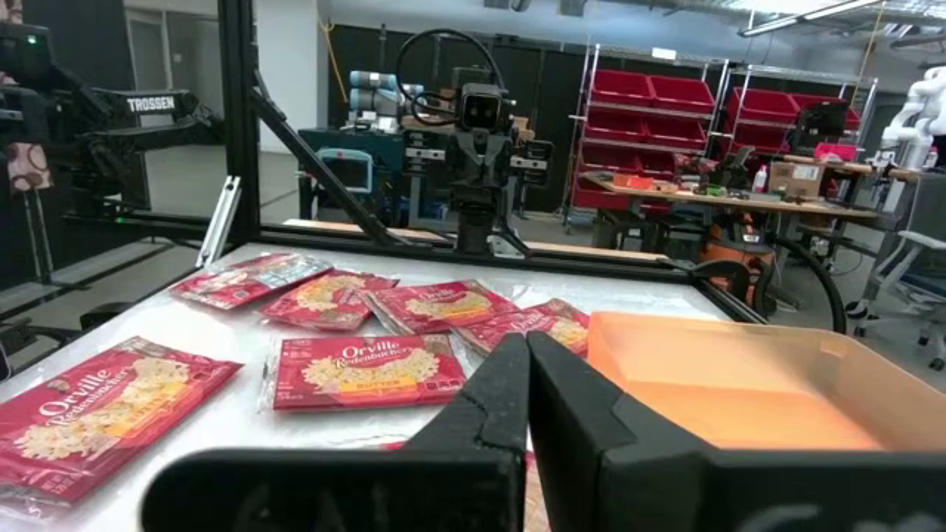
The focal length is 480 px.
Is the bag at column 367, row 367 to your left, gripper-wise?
Yes

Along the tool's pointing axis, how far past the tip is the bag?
26.0 centimetres in the pointing direction.

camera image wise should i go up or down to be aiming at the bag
Go down.

